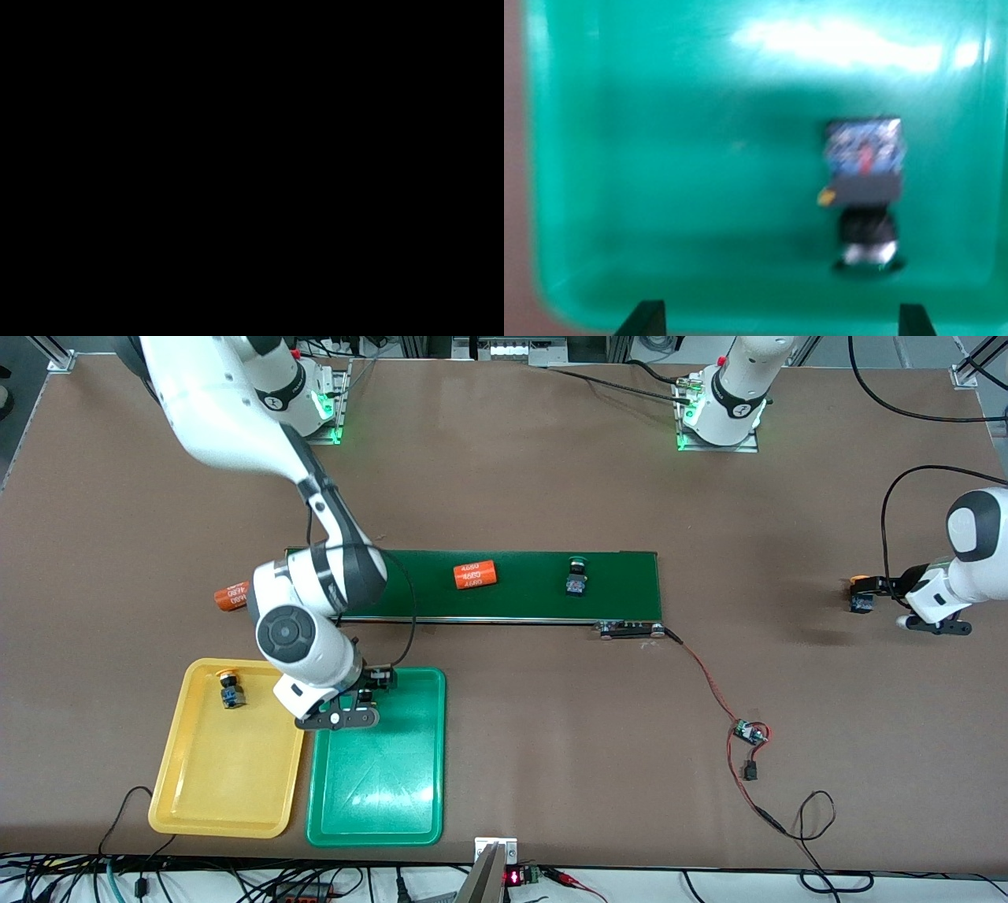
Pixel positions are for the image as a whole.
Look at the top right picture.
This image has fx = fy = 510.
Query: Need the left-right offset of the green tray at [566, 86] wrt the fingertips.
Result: left 0.11 metres
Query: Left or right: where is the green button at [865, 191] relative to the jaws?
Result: right
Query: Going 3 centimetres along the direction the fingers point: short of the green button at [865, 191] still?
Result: yes
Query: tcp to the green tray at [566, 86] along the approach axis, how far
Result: 0.09 metres
